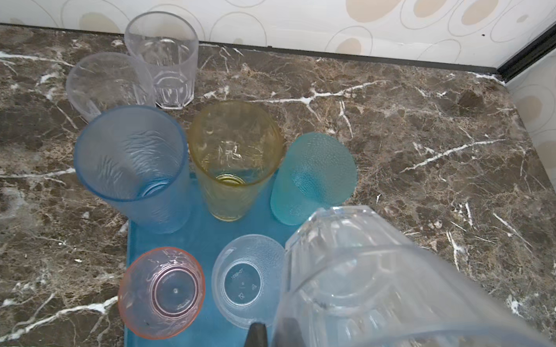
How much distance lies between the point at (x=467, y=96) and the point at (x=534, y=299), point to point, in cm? 37.2 cm
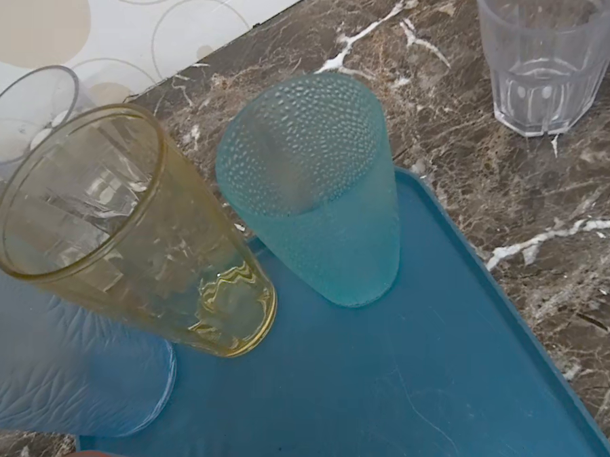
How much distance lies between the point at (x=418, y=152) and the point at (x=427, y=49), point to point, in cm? 9.7 cm
